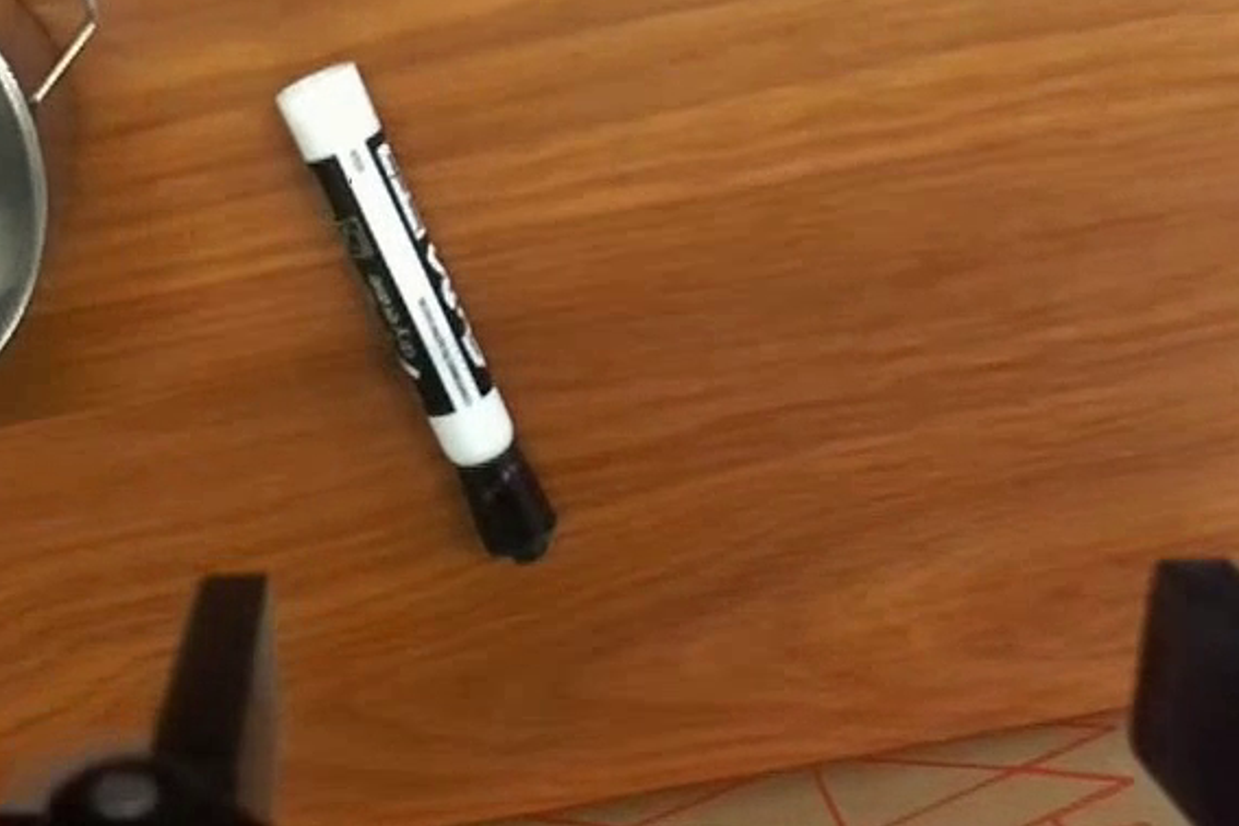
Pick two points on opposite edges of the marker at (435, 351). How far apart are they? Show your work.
Physical size ≈ 12.2 cm
Opposite edges: (312, 75), (528, 560)
Size in the image = √((528 - 312)² + (560 - 75)²) = 531 px
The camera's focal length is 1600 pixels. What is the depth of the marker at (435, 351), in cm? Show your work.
Distance = focal length × physical size / size in the image = 1600 × 12.2 / 531 = 36.8 cm
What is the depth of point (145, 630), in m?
0.394
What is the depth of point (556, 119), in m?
0.359
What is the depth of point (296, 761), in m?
0.406
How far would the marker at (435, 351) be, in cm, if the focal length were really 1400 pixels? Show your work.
Distance = focal length × physical size / size in the image = 1400 × 12.2 / 531 = 32.2 cm
